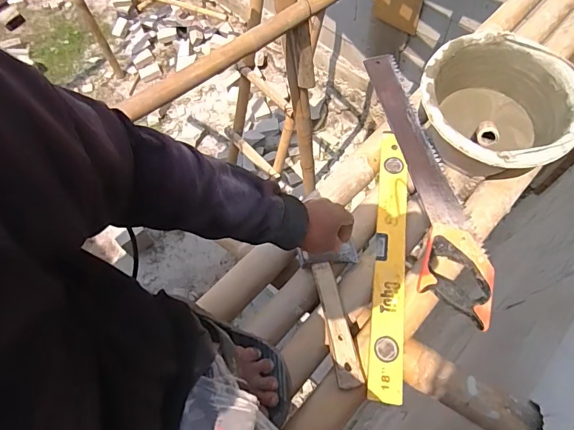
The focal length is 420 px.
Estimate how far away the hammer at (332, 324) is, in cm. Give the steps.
Edge pixels: (327, 255), (350, 390)
Physical size across the line of sight ≈ 21.8 cm
Size in pixels = √((350 − 327)² + (390 − 255)²) = 137 px
Distance from the camera = focal length × physical size ÷ size in pixels = 420 × 21.8 ÷ 137 = 66.8 cm
